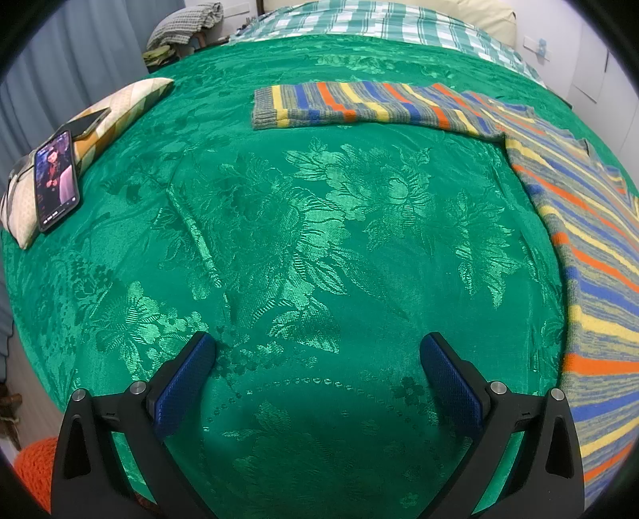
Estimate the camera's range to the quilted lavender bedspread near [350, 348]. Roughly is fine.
I can't spot any quilted lavender bedspread.
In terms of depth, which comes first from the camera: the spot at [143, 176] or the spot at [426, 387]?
The spot at [426, 387]
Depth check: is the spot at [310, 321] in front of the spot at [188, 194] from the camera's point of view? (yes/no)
Yes
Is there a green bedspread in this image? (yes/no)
Yes
